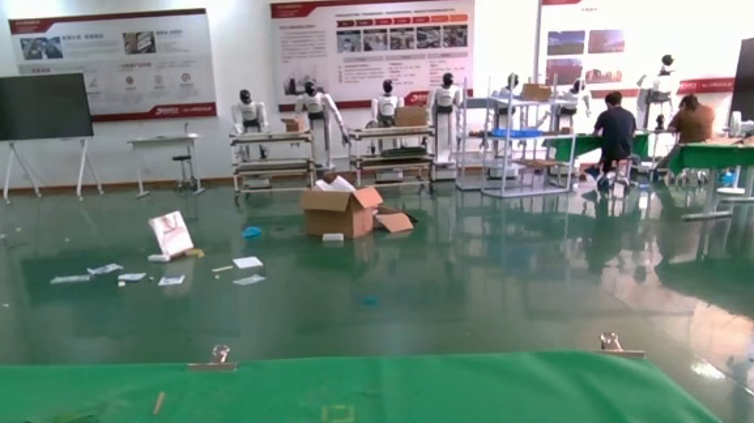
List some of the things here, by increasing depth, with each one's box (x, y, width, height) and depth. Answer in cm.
1. white paper sheet: [233, 256, 31, 13]; 418.1 cm
2. open brown cardboard box: [301, 187, 112, 52]; 432.2 cm
3. white humanoid robot: [635, 55, 43, 74]; 666.1 cm
4. white wall poster: [9, 9, 208, 112]; 672.8 cm
5. metal cart: [349, 125, 86, 63]; 677.1 cm
6. metal cart: [230, 132, 85, 70]; 689.8 cm
7. white humanoid robot: [295, 81, 54, 87]; 701.2 cm
8. white humanoid robot: [369, 80, 35, 71]; 703.8 cm
9. white humanoid robot: [233, 89, 36, 72]; 704.9 cm
10. white humanoid robot: [427, 73, 36, 94]; 709.4 cm
11. black stool: [172, 154, 25, 38]; 734.1 cm

